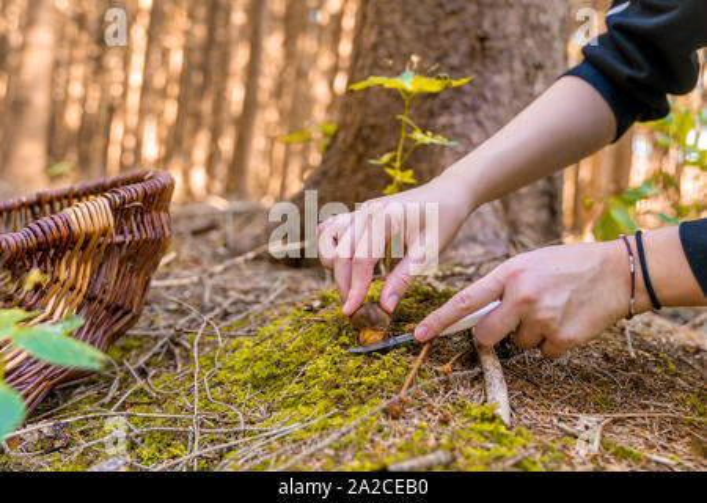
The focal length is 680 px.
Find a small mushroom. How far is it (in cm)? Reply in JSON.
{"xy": [371, 324], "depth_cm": 55.4}
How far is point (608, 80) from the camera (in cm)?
64.5
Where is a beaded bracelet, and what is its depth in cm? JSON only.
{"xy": [633, 275], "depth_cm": 49.6}
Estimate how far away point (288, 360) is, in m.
0.584
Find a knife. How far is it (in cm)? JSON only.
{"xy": [410, 337], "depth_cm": 54.2}
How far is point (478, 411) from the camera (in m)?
0.480
